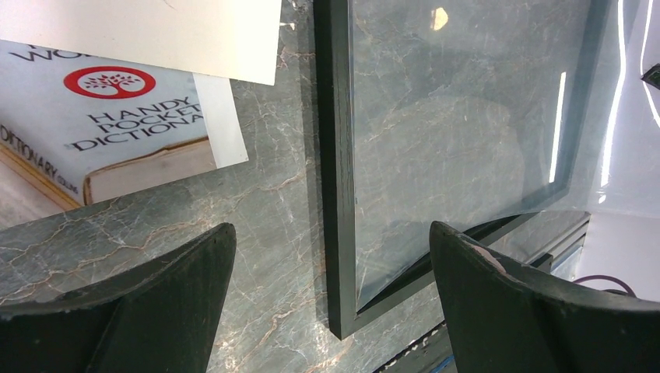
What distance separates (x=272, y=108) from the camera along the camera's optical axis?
0.180 metres

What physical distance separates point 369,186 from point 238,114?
0.360ft

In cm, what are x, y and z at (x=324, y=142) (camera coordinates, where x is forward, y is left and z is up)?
(20.2, 0.6, 2.7)

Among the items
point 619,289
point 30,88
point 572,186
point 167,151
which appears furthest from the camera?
point 619,289

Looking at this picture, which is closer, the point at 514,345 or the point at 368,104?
the point at 514,345

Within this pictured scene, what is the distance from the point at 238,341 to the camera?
0.672 ft

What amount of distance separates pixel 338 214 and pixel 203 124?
0.317ft

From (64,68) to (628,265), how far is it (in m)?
0.870

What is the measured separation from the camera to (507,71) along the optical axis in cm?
32.4

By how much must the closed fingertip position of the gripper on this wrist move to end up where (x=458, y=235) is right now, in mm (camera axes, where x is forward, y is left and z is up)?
(-30, -46, 1)

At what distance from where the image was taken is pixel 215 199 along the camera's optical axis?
17.3 cm

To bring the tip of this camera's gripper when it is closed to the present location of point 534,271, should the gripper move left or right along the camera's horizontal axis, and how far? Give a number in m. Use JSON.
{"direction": "right", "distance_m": 0.056}

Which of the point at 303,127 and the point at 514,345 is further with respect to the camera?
the point at 303,127

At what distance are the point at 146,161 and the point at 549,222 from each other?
0.566m

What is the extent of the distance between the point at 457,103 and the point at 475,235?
150 mm

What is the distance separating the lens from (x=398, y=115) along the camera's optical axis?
243mm

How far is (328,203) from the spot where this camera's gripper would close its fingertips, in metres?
0.067

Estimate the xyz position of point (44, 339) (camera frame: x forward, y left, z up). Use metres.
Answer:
(0.051, 0.044, -0.023)

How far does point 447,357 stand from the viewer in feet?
1.324

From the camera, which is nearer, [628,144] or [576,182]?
[576,182]

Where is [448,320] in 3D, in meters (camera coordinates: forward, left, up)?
(0.122, -0.041, -0.049)

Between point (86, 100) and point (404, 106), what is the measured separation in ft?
0.618

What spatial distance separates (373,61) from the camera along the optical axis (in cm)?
21.5

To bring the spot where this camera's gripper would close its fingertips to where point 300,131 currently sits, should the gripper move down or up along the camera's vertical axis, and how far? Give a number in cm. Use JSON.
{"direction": "up", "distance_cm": 5.1}

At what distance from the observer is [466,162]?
12.57 inches

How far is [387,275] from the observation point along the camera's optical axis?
28.3cm

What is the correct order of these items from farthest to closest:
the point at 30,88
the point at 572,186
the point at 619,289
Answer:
the point at 619,289
the point at 572,186
the point at 30,88
